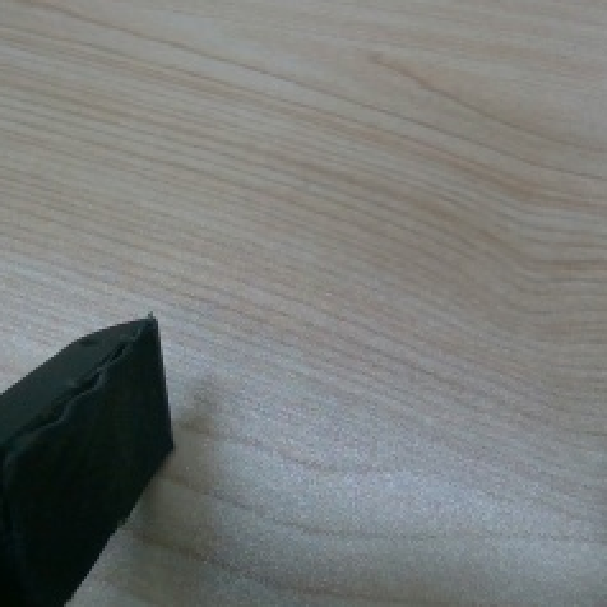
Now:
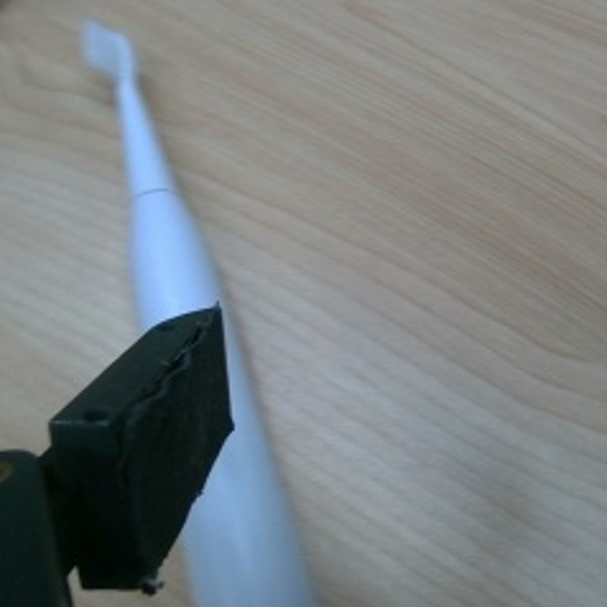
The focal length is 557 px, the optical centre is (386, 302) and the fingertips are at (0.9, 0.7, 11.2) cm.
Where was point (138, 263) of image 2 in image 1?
out of view
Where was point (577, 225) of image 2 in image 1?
[350, 230]
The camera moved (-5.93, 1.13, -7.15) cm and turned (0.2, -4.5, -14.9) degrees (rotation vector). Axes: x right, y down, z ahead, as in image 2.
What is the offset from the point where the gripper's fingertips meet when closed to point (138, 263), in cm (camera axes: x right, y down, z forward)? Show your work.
In image 1: out of view, so can't triangulate
Estimated depth: about 15.4 cm
Right of the camera = (x - centre x) * depth / focal length = (138 - 386) * 15.4 / 557 = -6.9 cm
Down from the camera = (y - centre y) * depth / focal length = (263 - 302) * 15.4 / 557 = -1.1 cm
From the fingertips = (right, down, depth) - fingertips = (-6.9, -1.1, 15.4) - (0.9, 0.7, 11.2) = (-7.8, -1.8, 4.2) cm
Between the fingers? no
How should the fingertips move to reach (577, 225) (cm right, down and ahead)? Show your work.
In image 1: (350, 230)
Lens distortion: small
With the camera's turn undone = (350, 230) rotated by (-0.2, 4.5, 14.9) degrees = (413, 231)
Shift in x = 413 - 577 = -164 px
Pixels from centre = 413 - 386 = 27 px
Depth = (focal length * move right - pixels from centre * move ahead) / shift = (557 * (-5.93) - 27 * (-7.15)) / (-164) = (-3303.01 - (-193.05)) / (-164) = -3109.96 / (-164) = 19.0 cm
Right of the camera = (x - centre x) * depth / focal length = (577 - 386) * 19.0 / 557 = 6.5 cm
Down from the camera = (y - centre y) * depth / focal length = (225 - 302) * 19.0 / 557 = -2.6 cm
From the fingertips = (right, down, depth) - fingertips = (6.5, -2.6, 19.0) - (0.9, 0.7, 11.2) = (5.6, -3.3, 7.8) cm
Between the fingers? no
